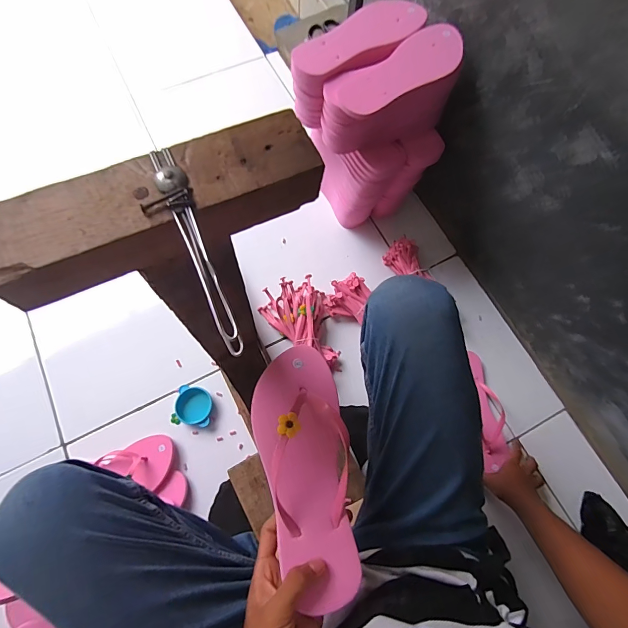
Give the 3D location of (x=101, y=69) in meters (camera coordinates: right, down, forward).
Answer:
(-0.586, -0.676, 1.010)

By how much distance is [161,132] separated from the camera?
95.1 centimetres

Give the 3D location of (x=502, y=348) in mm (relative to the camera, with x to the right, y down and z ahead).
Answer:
(410, 75, 794)

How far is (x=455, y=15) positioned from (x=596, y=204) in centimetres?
39.1

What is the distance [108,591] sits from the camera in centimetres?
32.4

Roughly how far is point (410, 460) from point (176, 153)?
1.254 feet

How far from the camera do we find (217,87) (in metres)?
1.01

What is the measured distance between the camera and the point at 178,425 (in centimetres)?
71.5

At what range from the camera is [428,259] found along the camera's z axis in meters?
0.86

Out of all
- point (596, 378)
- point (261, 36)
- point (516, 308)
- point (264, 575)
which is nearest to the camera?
point (264, 575)

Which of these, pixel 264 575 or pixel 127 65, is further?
pixel 127 65

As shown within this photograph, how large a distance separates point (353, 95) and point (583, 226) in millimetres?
408

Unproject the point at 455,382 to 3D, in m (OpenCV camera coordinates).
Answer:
(0.155, 0.075, 0.402)

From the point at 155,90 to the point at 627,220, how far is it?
1102 millimetres

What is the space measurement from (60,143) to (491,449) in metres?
1.24

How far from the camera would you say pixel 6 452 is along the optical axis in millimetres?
1020

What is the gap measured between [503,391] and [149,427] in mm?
726

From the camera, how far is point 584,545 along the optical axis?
0.45 m

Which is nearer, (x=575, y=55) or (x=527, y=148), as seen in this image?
(x=575, y=55)

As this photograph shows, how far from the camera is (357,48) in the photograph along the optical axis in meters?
0.59

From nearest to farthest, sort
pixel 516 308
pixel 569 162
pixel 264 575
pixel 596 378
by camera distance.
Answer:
pixel 264 575
pixel 569 162
pixel 596 378
pixel 516 308

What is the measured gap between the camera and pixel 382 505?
0.43m
